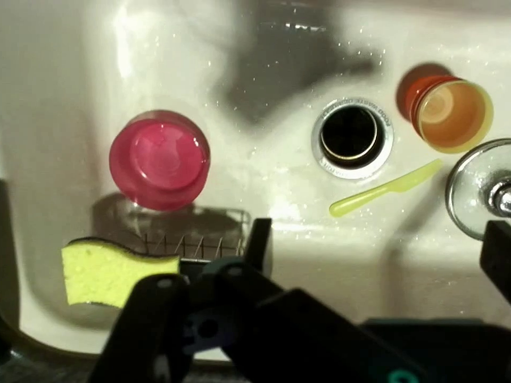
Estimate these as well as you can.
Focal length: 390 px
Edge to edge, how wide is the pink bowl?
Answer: 12.2 cm
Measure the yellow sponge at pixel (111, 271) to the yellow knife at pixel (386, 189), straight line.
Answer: 36.6 cm
